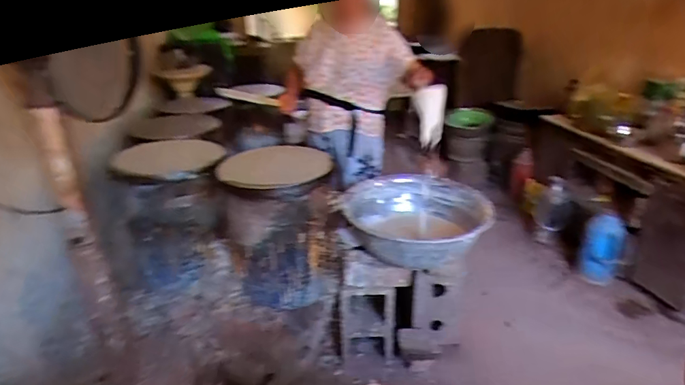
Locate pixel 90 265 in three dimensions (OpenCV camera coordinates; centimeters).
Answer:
(-64.2, 18.6, 108.9)

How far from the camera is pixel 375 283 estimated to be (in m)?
1.475

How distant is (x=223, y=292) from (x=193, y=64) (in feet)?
4.353

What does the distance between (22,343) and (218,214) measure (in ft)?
2.034

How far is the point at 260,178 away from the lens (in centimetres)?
144.2

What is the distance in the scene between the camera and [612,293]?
205.6 centimetres

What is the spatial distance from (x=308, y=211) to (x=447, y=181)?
66.8 cm

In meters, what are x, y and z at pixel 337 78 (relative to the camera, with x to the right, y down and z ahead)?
(-0.019, -0.426, 1.600)

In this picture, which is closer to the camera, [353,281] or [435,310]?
[353,281]

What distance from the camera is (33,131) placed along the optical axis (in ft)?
3.121

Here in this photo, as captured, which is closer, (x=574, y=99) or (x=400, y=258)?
(x=400, y=258)

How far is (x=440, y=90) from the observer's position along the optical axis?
1355mm

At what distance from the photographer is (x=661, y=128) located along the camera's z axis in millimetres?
2247

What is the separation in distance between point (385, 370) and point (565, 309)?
92.6 centimetres

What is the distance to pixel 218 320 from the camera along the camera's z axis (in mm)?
1420

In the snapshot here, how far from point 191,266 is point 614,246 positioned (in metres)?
1.954

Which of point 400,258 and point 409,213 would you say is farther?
point 409,213

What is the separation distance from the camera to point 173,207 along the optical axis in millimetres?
1380

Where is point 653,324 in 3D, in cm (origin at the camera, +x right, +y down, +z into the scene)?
(132.2, 56.3, 182.2)

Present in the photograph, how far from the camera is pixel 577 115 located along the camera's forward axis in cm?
235.0

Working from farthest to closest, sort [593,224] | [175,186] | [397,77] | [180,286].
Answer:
1. [593,224]
2. [397,77]
3. [180,286]
4. [175,186]

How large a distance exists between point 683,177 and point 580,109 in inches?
23.87

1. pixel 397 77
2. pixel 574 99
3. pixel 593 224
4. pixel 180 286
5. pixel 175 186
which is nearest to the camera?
pixel 175 186
